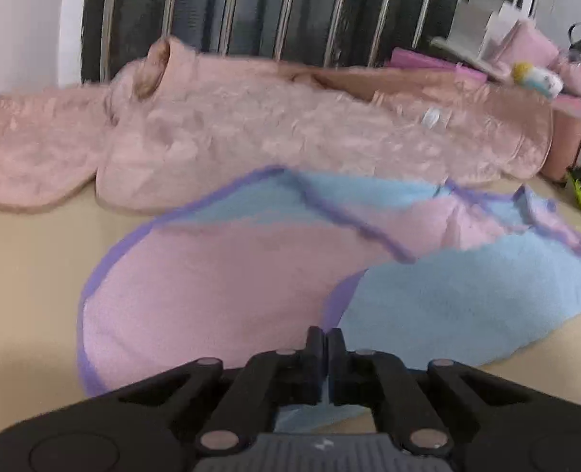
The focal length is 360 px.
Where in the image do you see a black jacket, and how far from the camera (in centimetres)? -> black jacket not found
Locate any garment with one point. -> (249, 286)
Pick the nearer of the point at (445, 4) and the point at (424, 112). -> the point at (424, 112)
